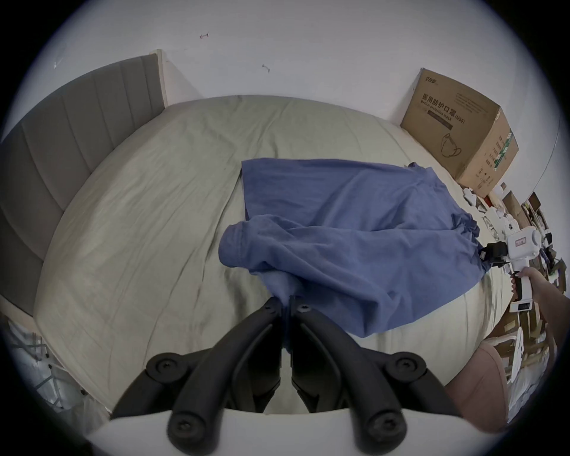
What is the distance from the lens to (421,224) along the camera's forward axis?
0.849 feet

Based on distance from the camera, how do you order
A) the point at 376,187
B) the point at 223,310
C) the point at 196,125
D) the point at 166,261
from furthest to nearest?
1. the point at 196,125
2. the point at 376,187
3. the point at 166,261
4. the point at 223,310

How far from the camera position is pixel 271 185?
266 millimetres

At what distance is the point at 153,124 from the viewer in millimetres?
460

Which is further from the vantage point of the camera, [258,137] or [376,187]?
[258,137]

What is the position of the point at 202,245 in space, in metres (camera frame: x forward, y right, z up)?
(0.199, -0.106, -0.022)

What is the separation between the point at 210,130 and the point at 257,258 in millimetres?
442

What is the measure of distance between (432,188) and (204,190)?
0.558 metres

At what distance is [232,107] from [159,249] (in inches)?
25.09

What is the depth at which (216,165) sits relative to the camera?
298 mm

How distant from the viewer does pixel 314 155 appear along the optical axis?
354mm

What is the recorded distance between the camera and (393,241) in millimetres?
225

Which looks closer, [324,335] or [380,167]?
[324,335]

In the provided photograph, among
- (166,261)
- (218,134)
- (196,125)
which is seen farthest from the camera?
(196,125)

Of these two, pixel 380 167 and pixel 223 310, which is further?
pixel 380 167

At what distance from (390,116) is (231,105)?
987mm

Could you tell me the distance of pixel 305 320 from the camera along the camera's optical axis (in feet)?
0.251

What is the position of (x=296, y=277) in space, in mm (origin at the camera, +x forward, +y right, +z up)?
(130, 9, -39)

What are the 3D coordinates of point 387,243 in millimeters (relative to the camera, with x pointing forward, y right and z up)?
(224, 154, -22)

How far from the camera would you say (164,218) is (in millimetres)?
216

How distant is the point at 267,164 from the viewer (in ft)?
0.969

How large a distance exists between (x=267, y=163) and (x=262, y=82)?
765 mm

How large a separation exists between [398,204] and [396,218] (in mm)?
43
